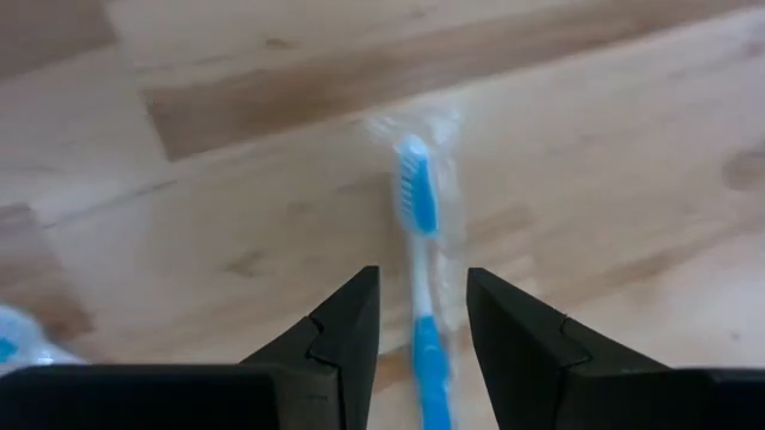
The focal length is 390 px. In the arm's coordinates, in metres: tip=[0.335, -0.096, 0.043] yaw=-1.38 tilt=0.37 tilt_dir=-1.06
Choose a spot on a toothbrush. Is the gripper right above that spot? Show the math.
Toothbrush: at (415, 192)
Where the gripper would land: (384, 254)
Offset right in the picture ≈ 0.009 m
Offset up in the picture ≈ 0.023 m
Picture right, in the arm's axes = (cos(yaw), sin(yaw)) = (cos(-1.38), sin(-1.38)) = (0.190, -0.982)
Picture up, in the arm's axes = (-sin(yaw), cos(yaw)) = (0.982, 0.190)
Move = offset right × picture right + offset up × picture up = 0.009 × (0.190, -0.982) + 0.023 × (0.982, 0.190) = (0.024, -0.004) m
Target = tip + move = (0.335, -0.096) + (0.024, -0.004) = (0.359, -0.100) m
Distance to move = √(0.024² + (-0.004)²) = 0.024 m
Lined up (within 0.02 m)? 0.024 ≥ 0.02, so no
